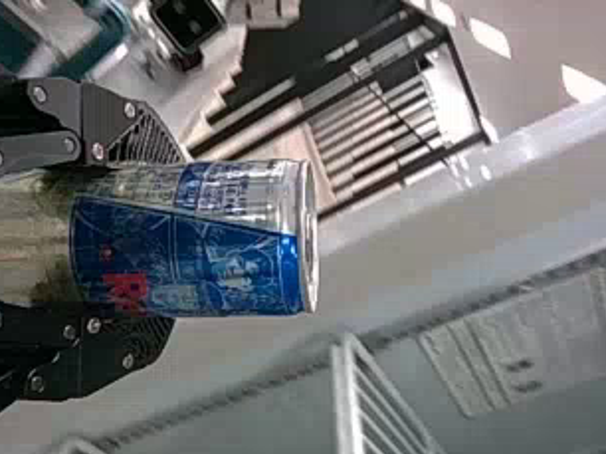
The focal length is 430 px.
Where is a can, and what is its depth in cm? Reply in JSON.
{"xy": [177, 240], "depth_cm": 12.3}
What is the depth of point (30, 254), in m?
0.126
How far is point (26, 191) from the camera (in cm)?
12.8
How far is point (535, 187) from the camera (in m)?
0.260
